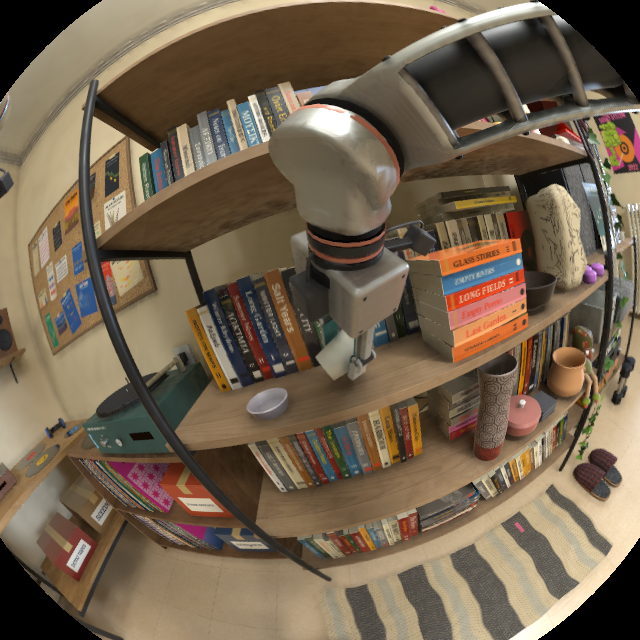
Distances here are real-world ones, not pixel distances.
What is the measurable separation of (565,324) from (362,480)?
0.815 m

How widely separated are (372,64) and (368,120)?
2.159ft

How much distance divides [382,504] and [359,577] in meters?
0.584

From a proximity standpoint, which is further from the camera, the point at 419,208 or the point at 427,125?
the point at 419,208

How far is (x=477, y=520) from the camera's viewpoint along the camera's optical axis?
1.814ft

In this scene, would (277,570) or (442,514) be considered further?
(277,570)

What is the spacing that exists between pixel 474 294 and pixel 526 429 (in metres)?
0.436

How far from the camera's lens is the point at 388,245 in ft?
0.669

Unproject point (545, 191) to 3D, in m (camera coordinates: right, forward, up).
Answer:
(0.508, 0.288, 0.289)

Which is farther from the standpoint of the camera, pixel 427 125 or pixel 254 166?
pixel 254 166

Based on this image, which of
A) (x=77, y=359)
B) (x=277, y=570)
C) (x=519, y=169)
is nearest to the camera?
(x=519, y=169)

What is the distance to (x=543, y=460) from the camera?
488mm

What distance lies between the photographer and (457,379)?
520mm

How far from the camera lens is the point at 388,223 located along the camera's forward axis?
749mm

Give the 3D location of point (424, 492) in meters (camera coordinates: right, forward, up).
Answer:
(0.249, 0.409, -0.410)

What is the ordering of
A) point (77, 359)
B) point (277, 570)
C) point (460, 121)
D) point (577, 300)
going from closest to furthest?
point (460, 121) < point (577, 300) < point (277, 570) < point (77, 359)

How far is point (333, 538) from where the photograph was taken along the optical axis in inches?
18.25

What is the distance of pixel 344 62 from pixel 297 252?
0.623m

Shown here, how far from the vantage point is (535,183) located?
503mm

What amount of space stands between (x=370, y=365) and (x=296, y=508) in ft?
1.469

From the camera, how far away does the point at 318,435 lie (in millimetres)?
492

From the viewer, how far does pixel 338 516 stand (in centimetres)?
42.1

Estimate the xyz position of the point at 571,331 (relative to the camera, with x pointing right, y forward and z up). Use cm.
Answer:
(113.2, 60.7, -5.2)
